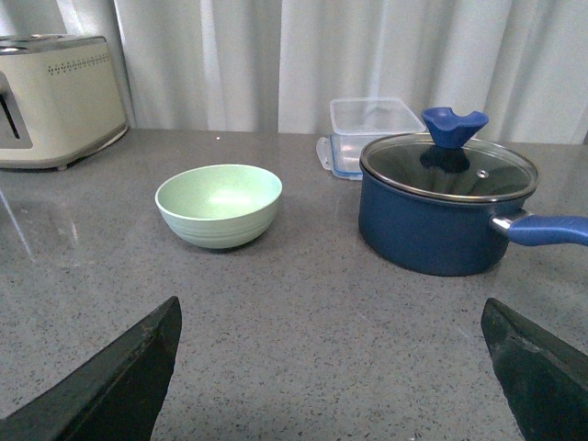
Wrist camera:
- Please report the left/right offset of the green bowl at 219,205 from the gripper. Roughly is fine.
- left: 4 in
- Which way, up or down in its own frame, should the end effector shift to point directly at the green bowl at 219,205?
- down
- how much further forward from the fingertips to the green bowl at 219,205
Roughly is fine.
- 13 in
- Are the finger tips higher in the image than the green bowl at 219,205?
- no
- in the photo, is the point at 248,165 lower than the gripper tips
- no
